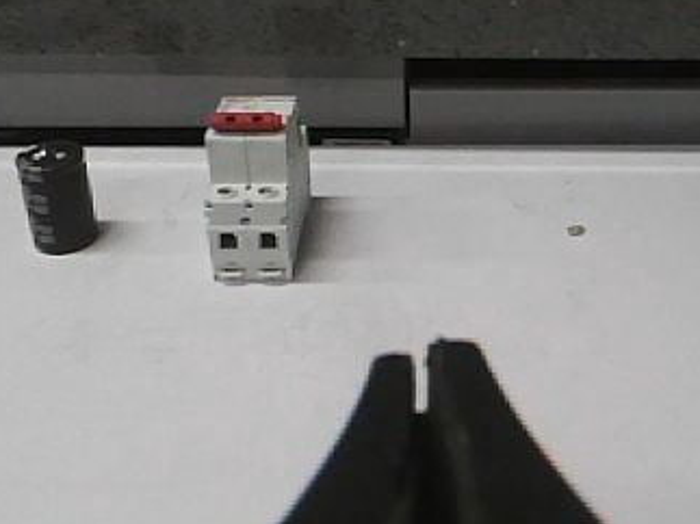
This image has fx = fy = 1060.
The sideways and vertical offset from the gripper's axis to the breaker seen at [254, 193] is 8 cm to the left and 11 cm down.
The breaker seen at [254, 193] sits 35 cm from the gripper's fingertips.
